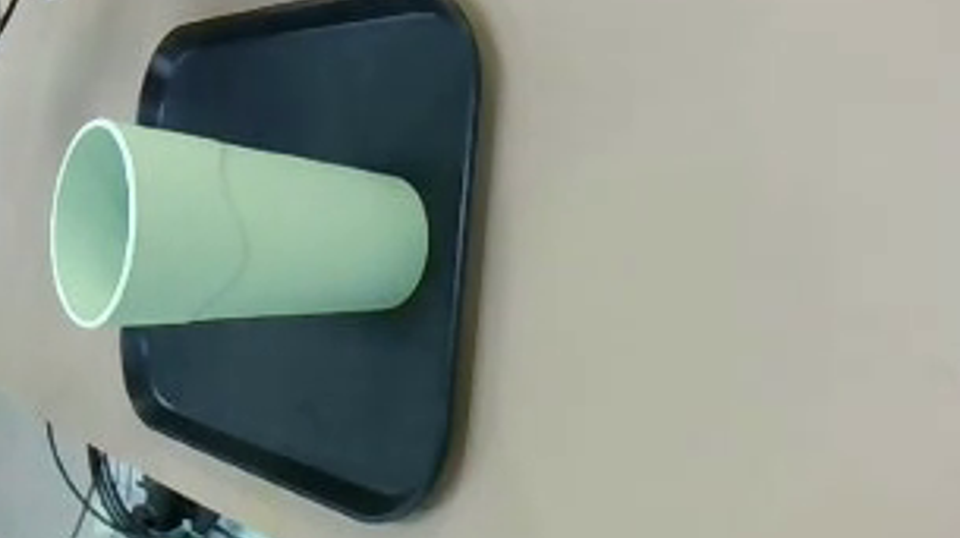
Q1. Reply with right or left: which side of the cup is the black tray at (332, 407) on in the image?
A1. right

Q2. Is the width of the cup under 17 centimetres? Return a boolean.
A2. true

Q3. Picture-wise, does getting the black tray at (332, 407) to the cup require moving it down or up?
A3. up

